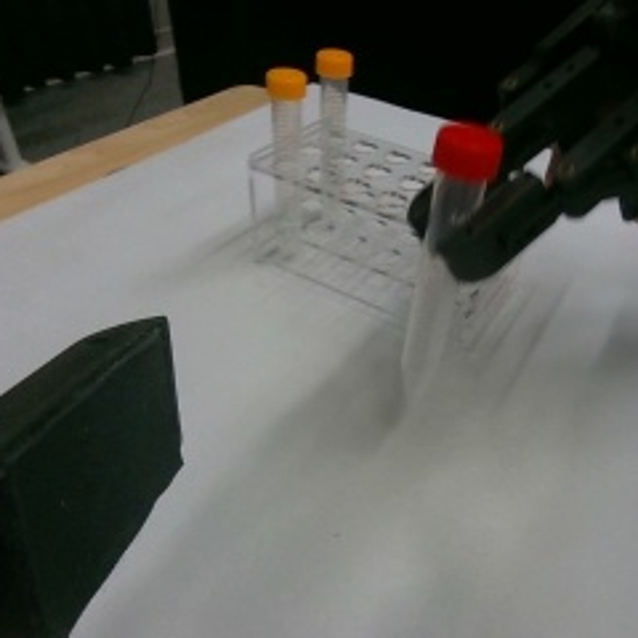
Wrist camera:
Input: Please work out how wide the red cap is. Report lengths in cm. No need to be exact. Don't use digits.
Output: Two centimetres
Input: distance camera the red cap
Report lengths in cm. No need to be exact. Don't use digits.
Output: Seventeen centimetres
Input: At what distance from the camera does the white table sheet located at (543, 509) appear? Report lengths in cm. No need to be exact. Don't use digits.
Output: Twenty-six centimetres
